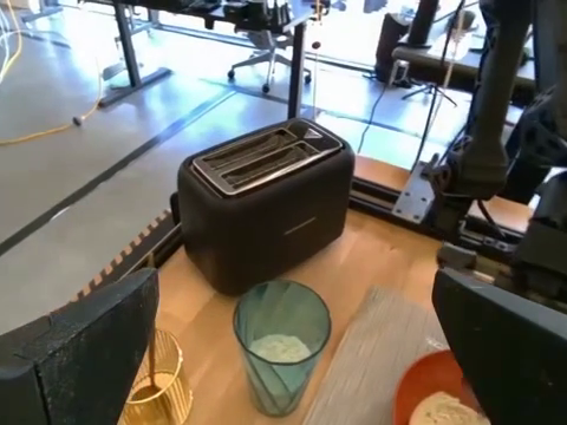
Report the point-to-point distance between the spot at [339, 98] and the spot at [252, 162]. Report lengths in meters. Number only.
2.71

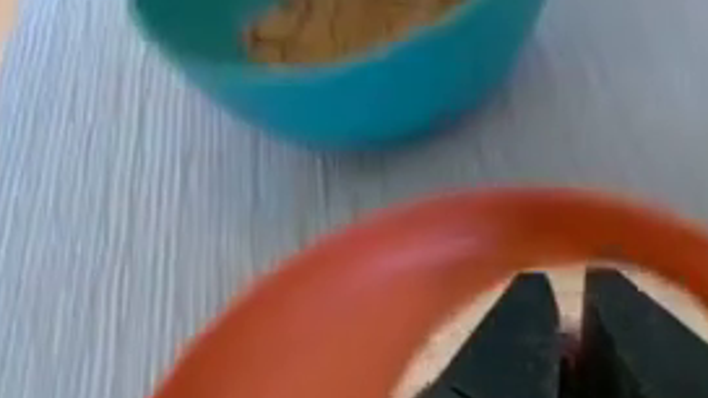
Report the point-to-point distance between the spot at [113, 81] and the spot at [53, 258]. Report lengths in meters. Number only.
0.09

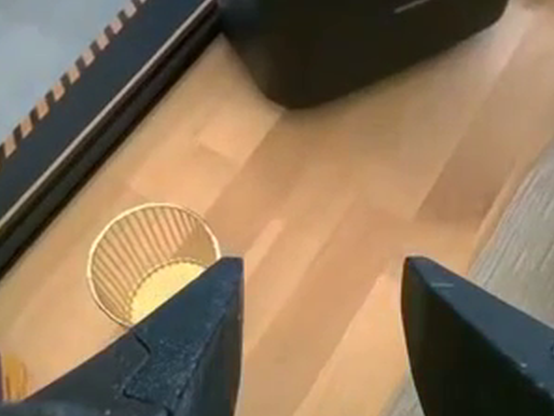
Report the point-to-point distance between the spot at [484, 97] and the spot at [347, 27]. Report lengths in meters. Number only.
0.17

